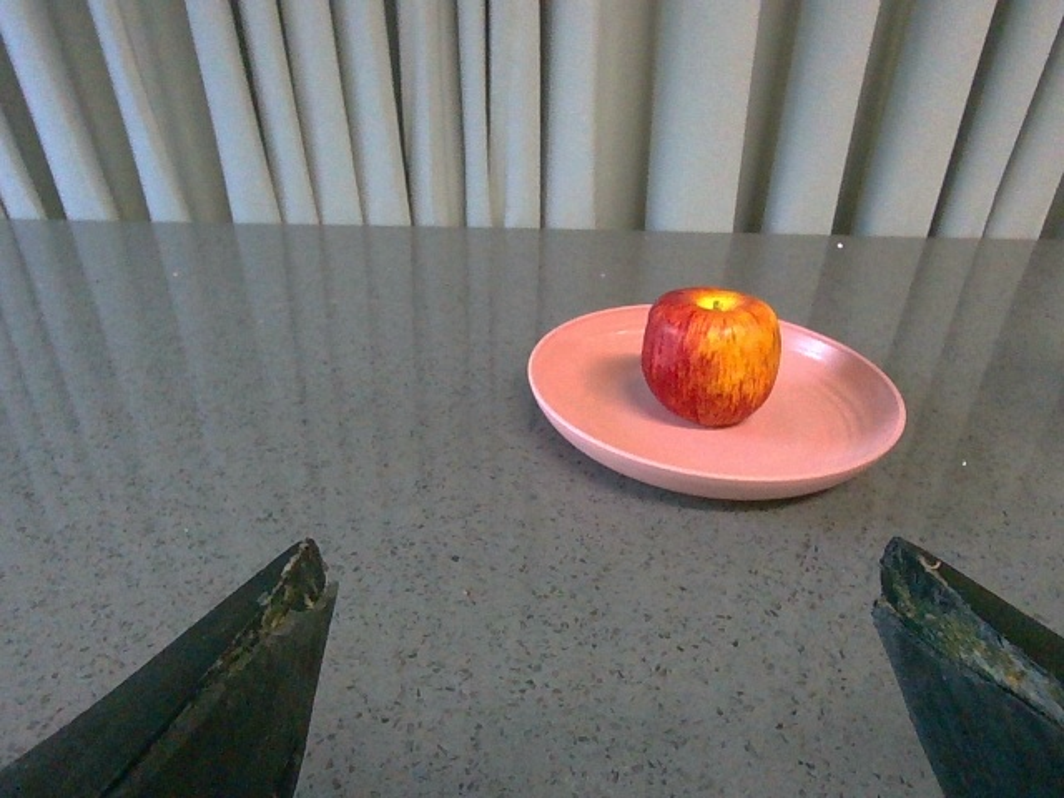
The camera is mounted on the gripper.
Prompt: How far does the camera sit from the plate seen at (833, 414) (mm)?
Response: Approximately 358 mm

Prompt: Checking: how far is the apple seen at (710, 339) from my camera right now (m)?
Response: Approximately 0.317 m

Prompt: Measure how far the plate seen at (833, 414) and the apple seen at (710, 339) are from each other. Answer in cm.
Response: Approximately 9.5 cm

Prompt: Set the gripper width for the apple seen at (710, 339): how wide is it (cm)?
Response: Approximately 6.8 cm

